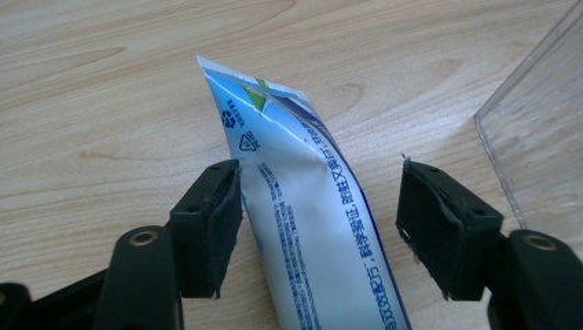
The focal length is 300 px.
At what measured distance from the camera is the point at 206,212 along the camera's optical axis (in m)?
0.068

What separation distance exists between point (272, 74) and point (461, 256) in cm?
11.7

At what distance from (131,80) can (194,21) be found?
0.156 ft

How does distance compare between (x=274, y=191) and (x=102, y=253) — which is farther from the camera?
(x=102, y=253)

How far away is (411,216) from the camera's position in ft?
0.297

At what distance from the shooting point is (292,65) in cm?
15.3

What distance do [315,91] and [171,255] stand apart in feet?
0.358

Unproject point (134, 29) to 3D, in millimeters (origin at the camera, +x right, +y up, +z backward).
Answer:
(-89, 76, -166)

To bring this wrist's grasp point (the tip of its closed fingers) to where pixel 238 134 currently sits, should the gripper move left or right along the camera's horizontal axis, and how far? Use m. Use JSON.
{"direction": "left", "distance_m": 0.028}

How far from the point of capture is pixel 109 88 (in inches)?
6.11

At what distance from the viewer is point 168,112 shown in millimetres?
149

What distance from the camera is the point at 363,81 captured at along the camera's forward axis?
147 millimetres

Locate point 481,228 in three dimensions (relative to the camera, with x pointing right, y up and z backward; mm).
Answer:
(42, -14, -66)

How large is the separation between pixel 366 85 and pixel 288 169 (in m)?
0.073

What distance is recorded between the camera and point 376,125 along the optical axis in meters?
0.140

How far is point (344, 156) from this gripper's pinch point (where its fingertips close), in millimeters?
29

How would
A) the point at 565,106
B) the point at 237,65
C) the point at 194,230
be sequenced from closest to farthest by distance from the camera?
the point at 194,230, the point at 565,106, the point at 237,65

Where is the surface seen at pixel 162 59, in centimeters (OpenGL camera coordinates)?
(-6.9, 5.6, -15.9)

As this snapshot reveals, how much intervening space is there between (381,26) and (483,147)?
0.261 feet

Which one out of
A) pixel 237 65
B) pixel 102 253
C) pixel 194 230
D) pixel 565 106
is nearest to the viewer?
pixel 194 230

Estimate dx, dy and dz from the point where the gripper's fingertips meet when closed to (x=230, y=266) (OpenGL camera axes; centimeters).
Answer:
(-3.5, -3.5, -1.1)

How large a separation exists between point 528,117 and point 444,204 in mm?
61

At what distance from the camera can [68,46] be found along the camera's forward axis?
0.165 meters

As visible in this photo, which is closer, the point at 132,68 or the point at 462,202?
the point at 462,202

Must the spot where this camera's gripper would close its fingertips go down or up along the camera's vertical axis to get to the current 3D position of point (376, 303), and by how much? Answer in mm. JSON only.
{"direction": "down", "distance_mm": 30}

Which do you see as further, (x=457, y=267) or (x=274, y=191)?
(x=274, y=191)

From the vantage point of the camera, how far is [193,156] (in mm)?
141
